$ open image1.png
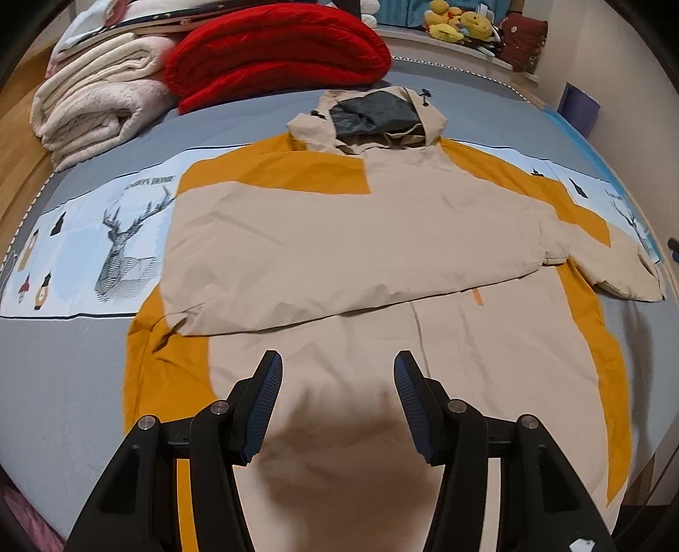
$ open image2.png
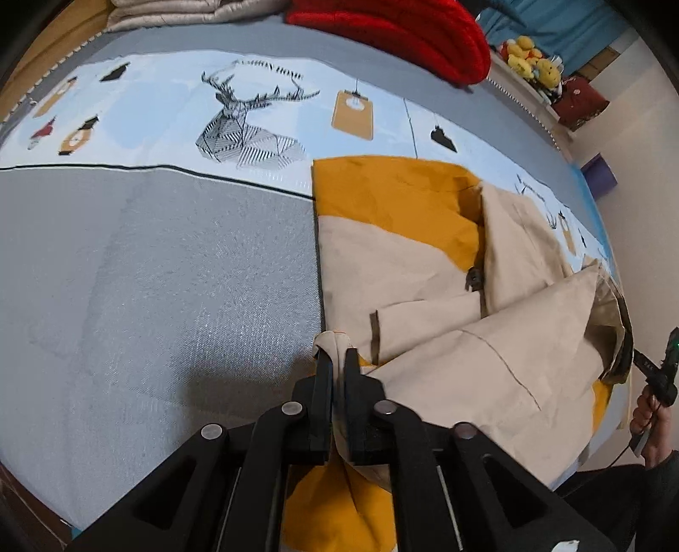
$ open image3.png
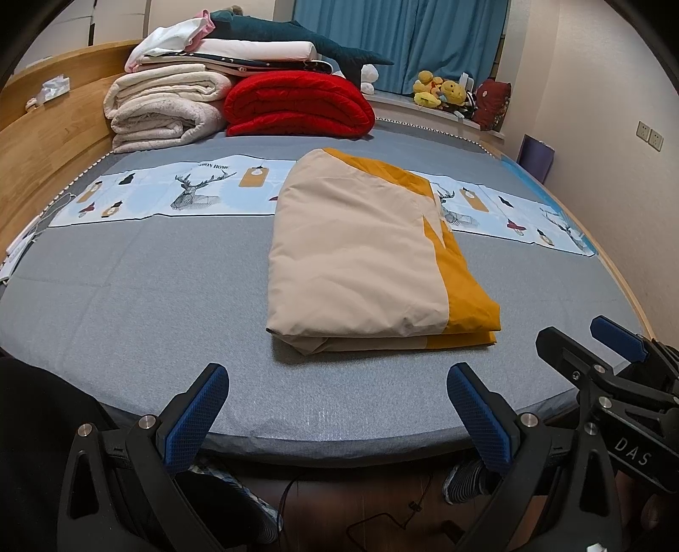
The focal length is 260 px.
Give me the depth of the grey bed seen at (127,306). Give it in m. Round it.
about 0.30 metres
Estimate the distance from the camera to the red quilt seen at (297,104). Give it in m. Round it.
about 0.77 metres
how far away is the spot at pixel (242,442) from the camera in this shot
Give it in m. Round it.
about 0.22 metres
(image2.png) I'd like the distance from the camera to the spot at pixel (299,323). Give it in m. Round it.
about 0.20 metres
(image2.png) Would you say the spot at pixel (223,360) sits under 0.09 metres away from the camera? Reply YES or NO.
NO
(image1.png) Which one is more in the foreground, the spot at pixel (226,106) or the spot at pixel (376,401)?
the spot at pixel (376,401)
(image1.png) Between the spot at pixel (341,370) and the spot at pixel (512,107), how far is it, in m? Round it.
about 1.05 metres
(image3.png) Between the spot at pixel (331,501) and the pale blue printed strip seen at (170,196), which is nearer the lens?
the spot at pixel (331,501)
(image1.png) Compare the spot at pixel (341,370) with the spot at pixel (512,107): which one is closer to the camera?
the spot at pixel (341,370)
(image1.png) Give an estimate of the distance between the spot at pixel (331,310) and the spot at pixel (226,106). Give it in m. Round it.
about 0.60 metres
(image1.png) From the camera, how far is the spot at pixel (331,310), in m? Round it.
about 0.23 metres
